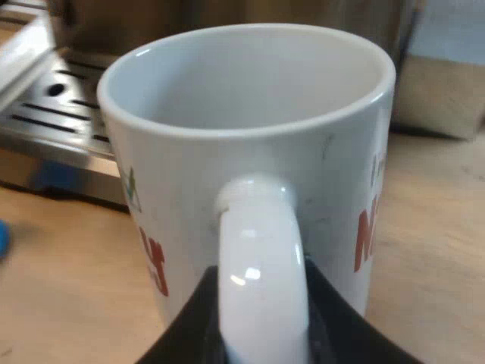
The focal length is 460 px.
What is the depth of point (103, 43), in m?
0.410
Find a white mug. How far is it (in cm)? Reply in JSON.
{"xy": [208, 172], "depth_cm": 10.6}
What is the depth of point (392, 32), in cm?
32.2
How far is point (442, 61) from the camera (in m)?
0.373
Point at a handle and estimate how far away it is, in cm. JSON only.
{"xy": [263, 299], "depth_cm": 8.4}
